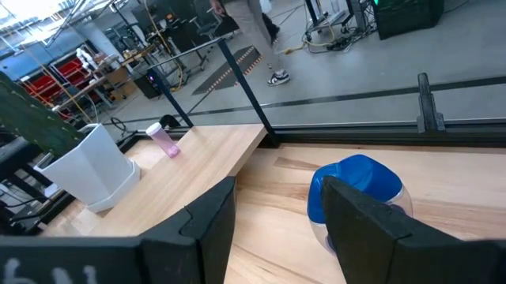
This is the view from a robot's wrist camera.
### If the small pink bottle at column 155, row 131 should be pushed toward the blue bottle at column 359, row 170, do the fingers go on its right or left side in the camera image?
left

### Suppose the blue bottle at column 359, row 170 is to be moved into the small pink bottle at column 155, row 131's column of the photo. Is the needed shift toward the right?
no

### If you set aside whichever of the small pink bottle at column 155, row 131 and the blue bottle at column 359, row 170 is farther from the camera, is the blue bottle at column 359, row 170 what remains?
yes

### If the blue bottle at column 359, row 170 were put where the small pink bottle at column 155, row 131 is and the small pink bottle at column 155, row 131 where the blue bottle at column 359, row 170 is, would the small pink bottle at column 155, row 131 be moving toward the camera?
yes

